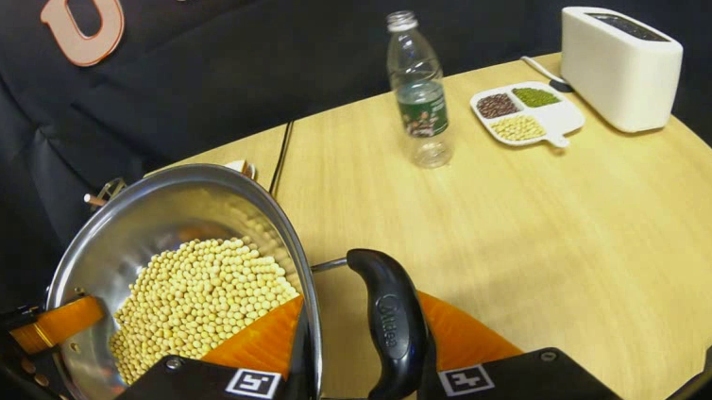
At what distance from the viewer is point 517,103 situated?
391 millimetres

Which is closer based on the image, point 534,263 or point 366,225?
point 534,263

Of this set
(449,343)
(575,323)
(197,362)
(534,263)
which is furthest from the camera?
(534,263)

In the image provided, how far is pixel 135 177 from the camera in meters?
0.686

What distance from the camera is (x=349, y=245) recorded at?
336 mm

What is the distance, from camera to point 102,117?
52.4 cm

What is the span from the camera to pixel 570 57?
13.36 inches

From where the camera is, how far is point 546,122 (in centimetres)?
34.2

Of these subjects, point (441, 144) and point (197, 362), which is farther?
point (441, 144)

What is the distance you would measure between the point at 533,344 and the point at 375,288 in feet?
0.592

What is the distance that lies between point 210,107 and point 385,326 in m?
0.629

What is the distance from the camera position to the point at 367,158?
0.432 m

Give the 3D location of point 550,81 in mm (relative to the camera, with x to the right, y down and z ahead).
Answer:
(350, -226, 418)

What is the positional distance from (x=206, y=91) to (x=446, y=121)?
49.1 centimetres

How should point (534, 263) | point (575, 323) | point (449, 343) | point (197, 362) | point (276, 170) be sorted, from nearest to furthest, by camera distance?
point (197, 362) < point (449, 343) < point (575, 323) < point (534, 263) < point (276, 170)

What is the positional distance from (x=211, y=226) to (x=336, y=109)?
1.354 ft

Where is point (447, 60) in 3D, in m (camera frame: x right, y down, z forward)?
(0.197, -0.331, 0.560)

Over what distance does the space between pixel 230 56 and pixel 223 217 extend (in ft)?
1.474

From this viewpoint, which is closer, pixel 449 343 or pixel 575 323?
pixel 449 343

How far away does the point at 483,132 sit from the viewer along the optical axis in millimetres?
393

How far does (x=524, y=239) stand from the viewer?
26.9cm

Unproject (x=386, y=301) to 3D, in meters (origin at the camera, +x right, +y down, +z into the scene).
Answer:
(0.012, 0.047, 0.115)

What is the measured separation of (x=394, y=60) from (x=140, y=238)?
318mm
